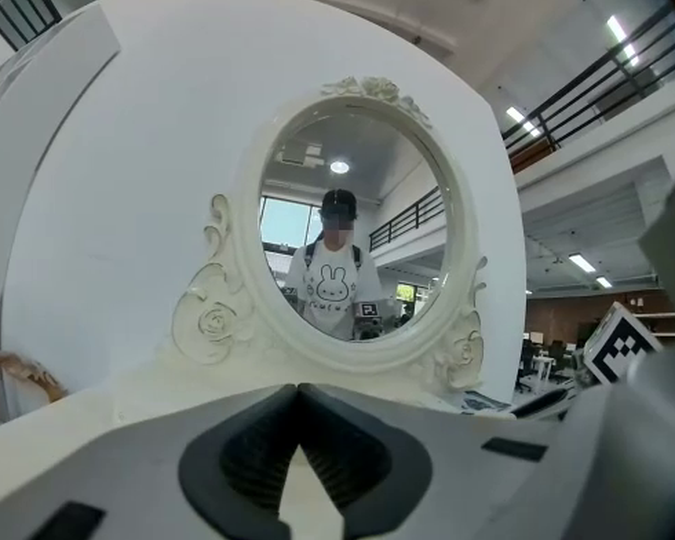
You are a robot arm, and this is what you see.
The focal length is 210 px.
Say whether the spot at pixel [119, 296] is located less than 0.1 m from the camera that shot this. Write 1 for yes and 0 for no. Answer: 0
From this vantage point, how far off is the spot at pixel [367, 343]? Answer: ~0.371 m
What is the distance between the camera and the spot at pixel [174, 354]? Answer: ~0.265 m
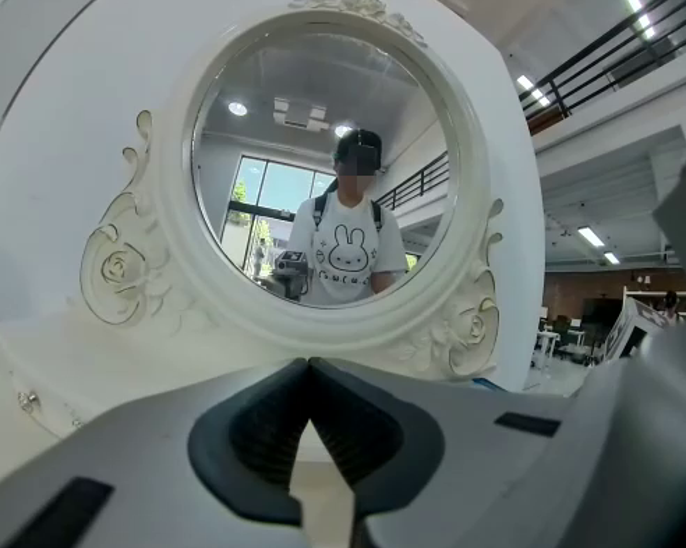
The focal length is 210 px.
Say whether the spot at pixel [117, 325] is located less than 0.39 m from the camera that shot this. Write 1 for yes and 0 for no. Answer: 1
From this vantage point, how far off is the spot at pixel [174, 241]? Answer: ~0.191 m
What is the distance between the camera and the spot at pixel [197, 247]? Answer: ~0.200 m
